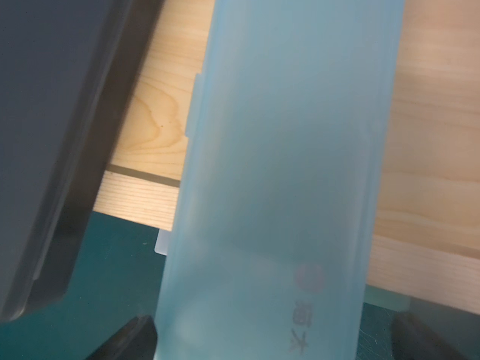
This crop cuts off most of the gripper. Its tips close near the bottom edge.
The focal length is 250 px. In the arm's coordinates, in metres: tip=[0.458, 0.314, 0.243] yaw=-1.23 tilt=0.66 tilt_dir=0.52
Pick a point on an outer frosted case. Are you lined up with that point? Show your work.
Outer frosted case: pixel (262, 289)
Going straight down, the gripper lands at: (269, 335)
Error right in the image ~ -0.002 m
Error up in the image ~ 0.016 m
Image right, in the arm's axes = (cos(yaw), sin(yaw)) = (cos(-1.23), sin(-1.23)) = (0.334, -0.942)
Image up, in the arm's axes = (-sin(yaw), cos(yaw)) = (0.942, 0.334)
Move = error right * image right + error up * image up = -0.002 * (0.334, -0.942) + 0.016 * (0.942, 0.334) = (0.014, 0.007) m
Target = tip + move = (0.458, 0.314) + (0.014, 0.007) = (0.472, 0.321) m
Distance to move = sqrt(0.014**2 + 0.007**2) = 0.016 m
Lined up (within 0.02 m)? 0.016 < 0.02, so yes
